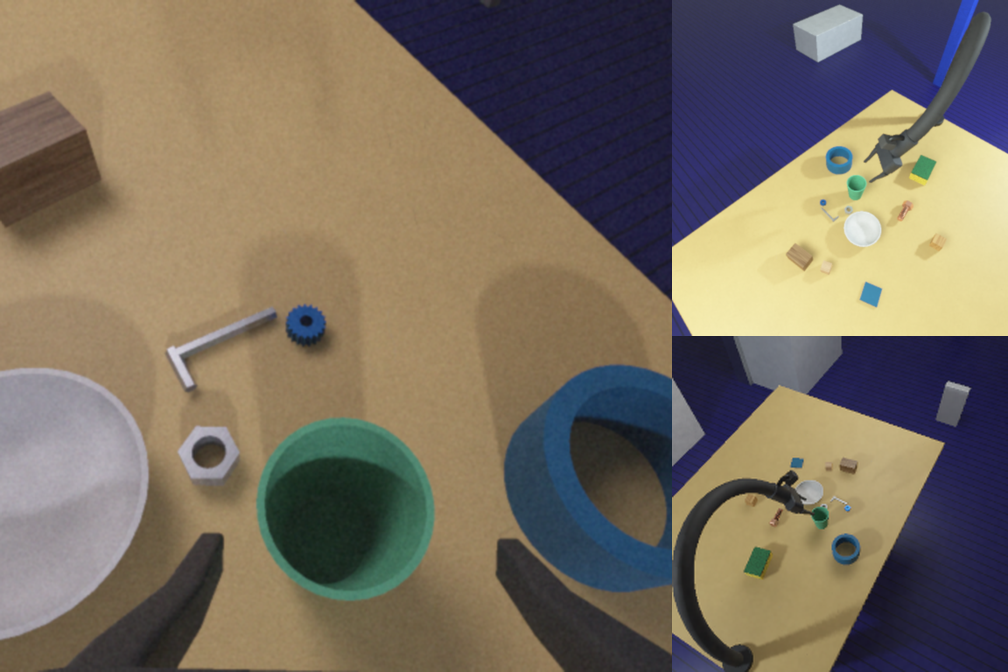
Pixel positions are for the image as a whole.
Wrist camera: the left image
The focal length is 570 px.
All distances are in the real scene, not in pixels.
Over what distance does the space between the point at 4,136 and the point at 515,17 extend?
1674 mm

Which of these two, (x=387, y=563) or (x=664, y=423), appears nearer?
(x=387, y=563)

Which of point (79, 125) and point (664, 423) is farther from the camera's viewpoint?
point (79, 125)

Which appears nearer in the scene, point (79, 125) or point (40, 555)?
point (40, 555)

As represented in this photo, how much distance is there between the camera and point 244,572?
0.868ft

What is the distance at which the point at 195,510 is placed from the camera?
275mm

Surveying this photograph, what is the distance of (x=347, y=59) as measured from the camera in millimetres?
462

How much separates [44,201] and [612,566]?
1.194 ft

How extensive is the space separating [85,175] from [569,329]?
0.317m

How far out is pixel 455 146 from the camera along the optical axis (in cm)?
42.7

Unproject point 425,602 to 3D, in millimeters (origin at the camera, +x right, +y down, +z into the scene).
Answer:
(42, 125, 269)

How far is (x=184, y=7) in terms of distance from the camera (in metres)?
0.470

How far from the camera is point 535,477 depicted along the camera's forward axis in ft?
0.883

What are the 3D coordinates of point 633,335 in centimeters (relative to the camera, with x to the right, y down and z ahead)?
(18.5, 0.0, 36.1)

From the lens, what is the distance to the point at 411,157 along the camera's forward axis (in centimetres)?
41.5

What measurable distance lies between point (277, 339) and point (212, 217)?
98 mm

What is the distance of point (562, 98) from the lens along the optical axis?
4.819 feet
